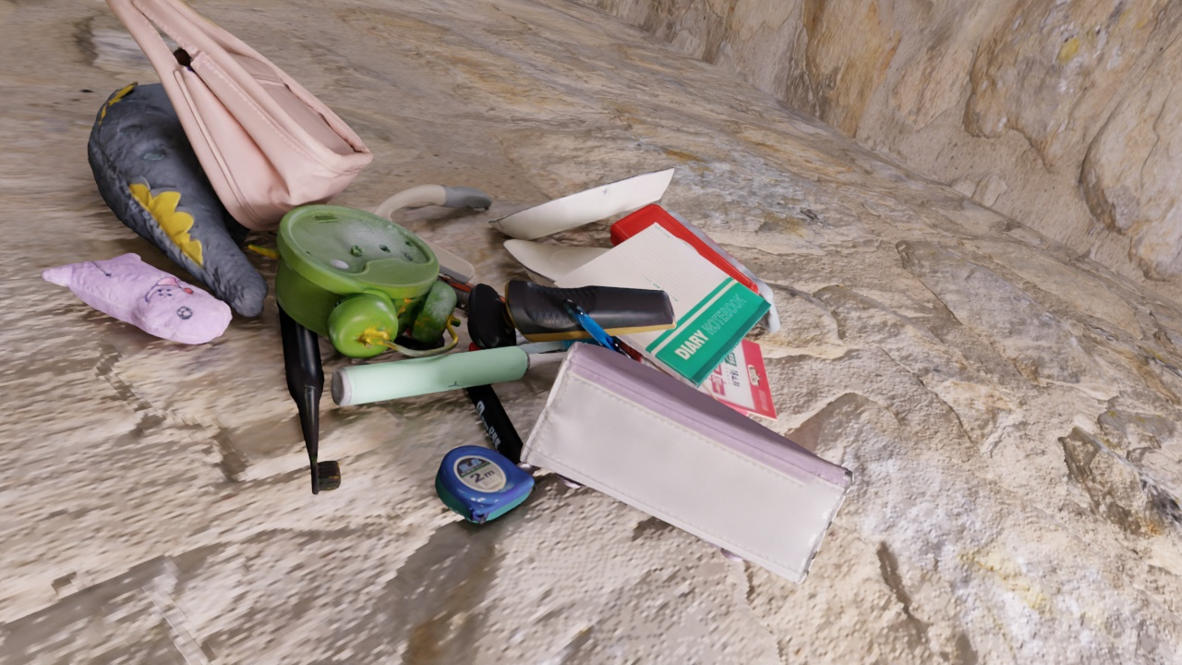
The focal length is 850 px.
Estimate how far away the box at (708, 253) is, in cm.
98.1
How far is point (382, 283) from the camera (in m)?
0.72
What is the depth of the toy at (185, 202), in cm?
70.2
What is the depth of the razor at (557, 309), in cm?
67.8
